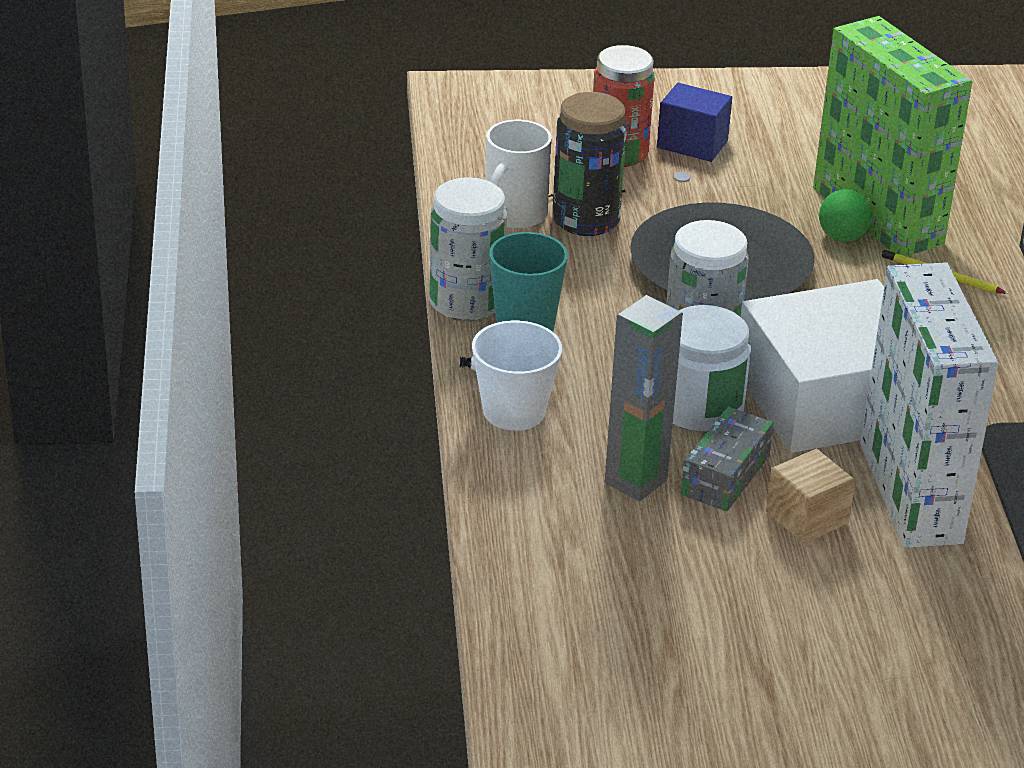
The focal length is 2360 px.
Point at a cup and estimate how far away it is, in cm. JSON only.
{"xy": [527, 277], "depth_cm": 230.1}
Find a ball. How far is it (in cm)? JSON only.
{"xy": [845, 215], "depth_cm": 252.4}
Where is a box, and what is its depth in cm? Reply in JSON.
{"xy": [727, 458], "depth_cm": 218.3}
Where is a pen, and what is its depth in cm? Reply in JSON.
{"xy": [959, 276], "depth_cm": 250.2}
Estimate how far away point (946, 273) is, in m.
2.145
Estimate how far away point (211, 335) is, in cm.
247.8
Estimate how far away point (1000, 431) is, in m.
2.283
